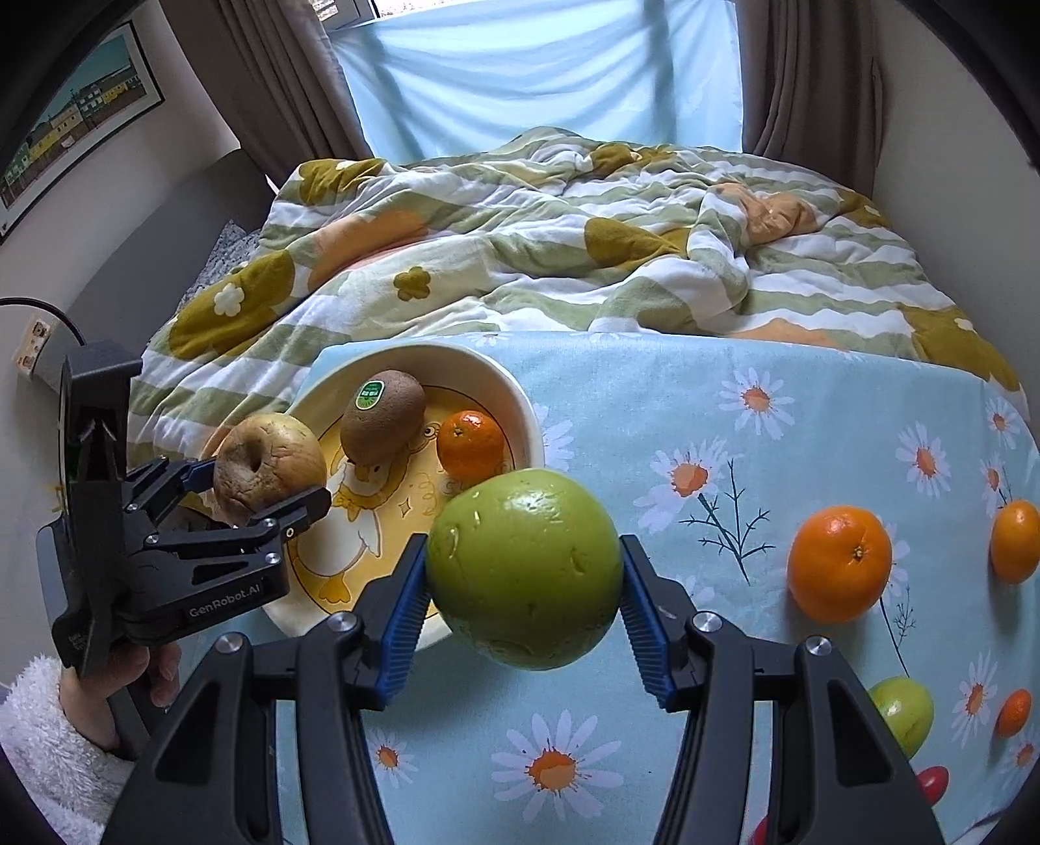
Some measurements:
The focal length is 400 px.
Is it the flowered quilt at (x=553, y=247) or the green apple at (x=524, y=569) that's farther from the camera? the flowered quilt
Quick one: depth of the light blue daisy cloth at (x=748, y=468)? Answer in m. 0.202 m
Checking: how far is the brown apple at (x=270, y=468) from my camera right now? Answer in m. 0.180 m
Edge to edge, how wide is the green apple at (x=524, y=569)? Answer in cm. 5.0 cm
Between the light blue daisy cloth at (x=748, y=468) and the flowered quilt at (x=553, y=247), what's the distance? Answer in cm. 51.8 cm
